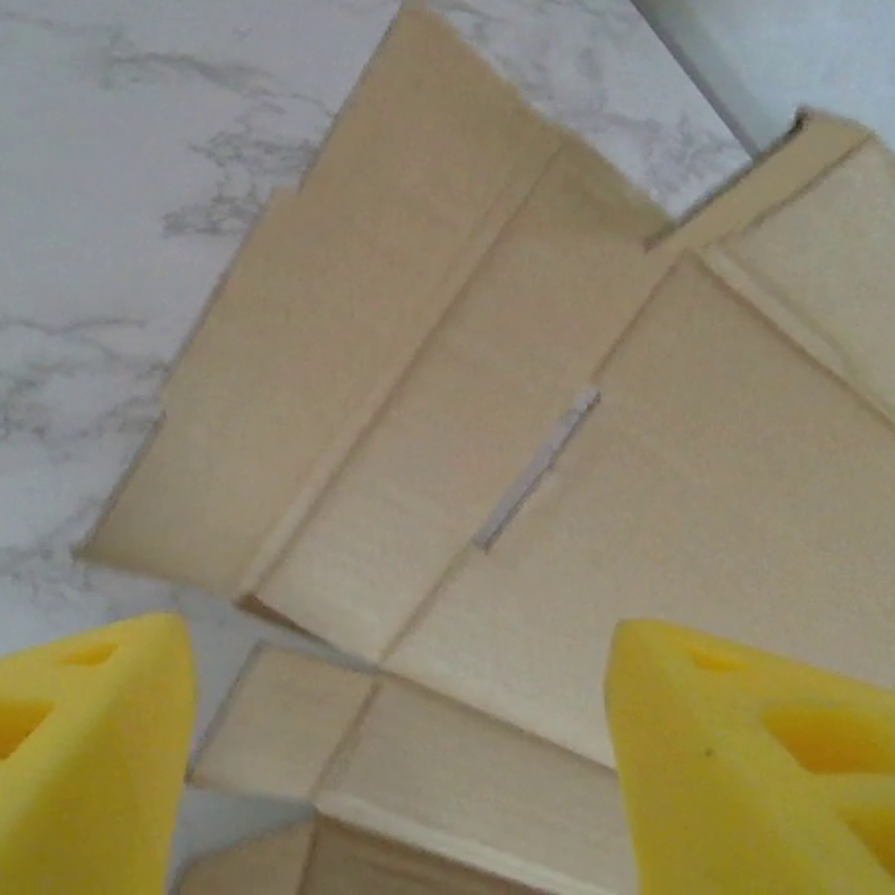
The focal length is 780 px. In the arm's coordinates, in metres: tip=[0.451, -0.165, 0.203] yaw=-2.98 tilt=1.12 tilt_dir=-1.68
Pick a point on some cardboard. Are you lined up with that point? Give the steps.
Cardboard: at (425, 775)
Where the gripper would land, going straight down: (110, 784)
Error right in the image ≈ 0.095 m
Error up in the image ≈ 0.006 m
Image right, in the arm's axes = (cos(yaw), sin(yaw)) = (cos(-2.98), sin(-2.98)) = (-0.987, -0.161)
Image up, in the arm's axes = (-sin(yaw), cos(yaw)) = (0.161, -0.987)
Move = error right × image right + error up × image up = 0.095 × (-0.987, -0.161) + 0.006 × (0.161, -0.987) = (-0.093, -0.021) m
Goal = tip + move = (0.451, -0.165) + (-0.093, -0.021) = (0.358, -0.186) m
Length of the move = √((-0.093)² + (-0.021)²) = 0.095 m
Lined up (within 0.02 m)? 0.095 ≥ 0.02, so no
